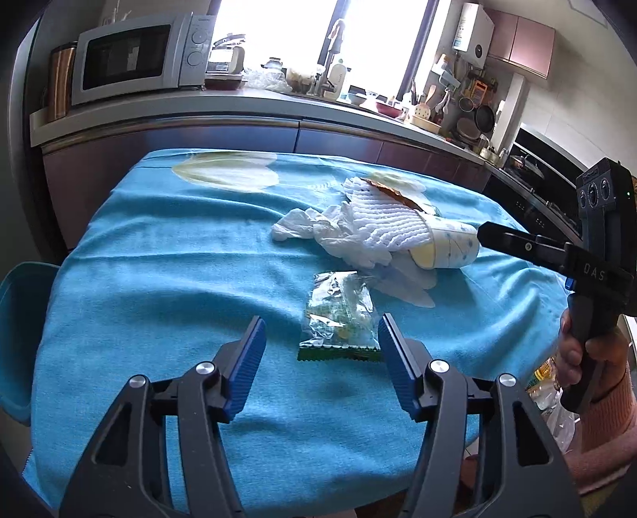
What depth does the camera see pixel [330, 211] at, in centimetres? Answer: around 25.8 cm
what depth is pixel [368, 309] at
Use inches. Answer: around 6.3 in
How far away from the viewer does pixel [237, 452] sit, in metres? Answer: around 0.091 m
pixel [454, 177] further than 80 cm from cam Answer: yes
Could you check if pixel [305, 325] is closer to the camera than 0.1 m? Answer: no
